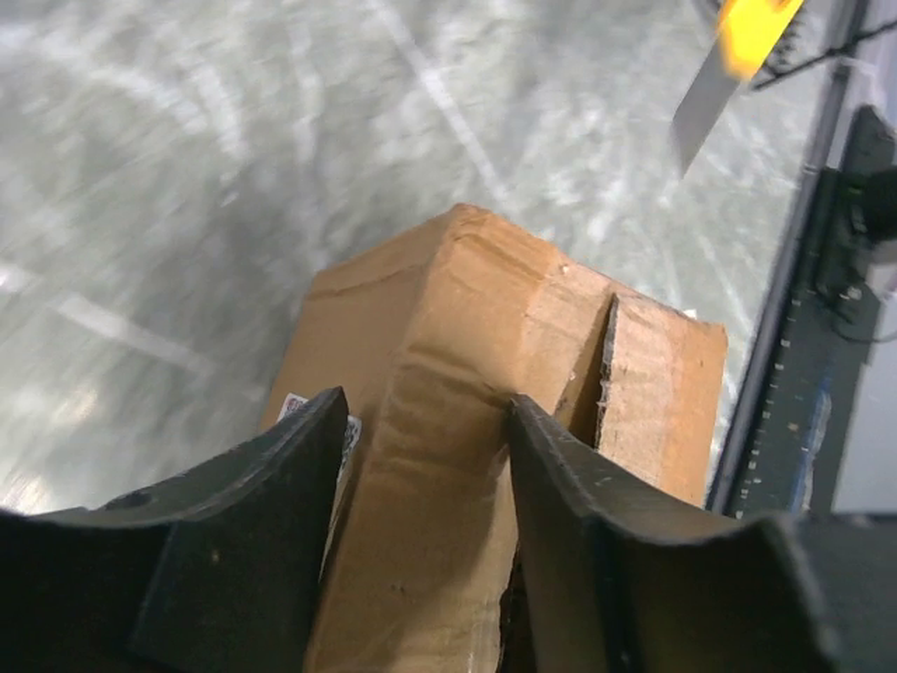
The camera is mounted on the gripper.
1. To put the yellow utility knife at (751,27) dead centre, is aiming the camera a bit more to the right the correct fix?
yes
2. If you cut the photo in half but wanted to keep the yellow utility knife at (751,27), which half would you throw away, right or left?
left
